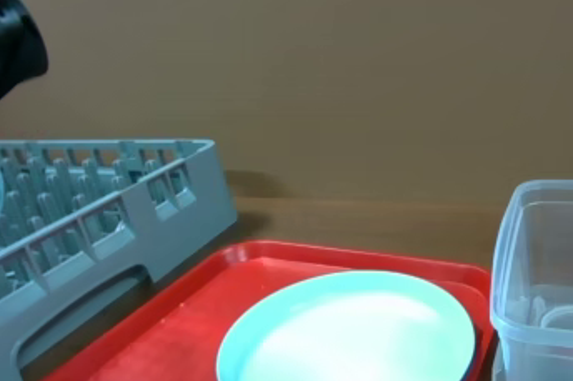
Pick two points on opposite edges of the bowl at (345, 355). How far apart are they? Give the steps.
True span ≈ 18.0 cm
Edges: (217, 359), (470, 359)
Span in the image = 470 − 217 = 253 px
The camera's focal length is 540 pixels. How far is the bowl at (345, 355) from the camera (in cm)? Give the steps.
Depth = focal length × true span ÷ span in the image = 540 × 18.0 ÷ 253 = 38.4 cm
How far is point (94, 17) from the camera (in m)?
0.70
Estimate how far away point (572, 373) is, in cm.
24.9
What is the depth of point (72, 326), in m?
0.46
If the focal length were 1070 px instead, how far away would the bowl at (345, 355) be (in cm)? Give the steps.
Depth = focal length × true span ÷ span in the image = 1070 × 18.0 ÷ 253 = 76.1 cm
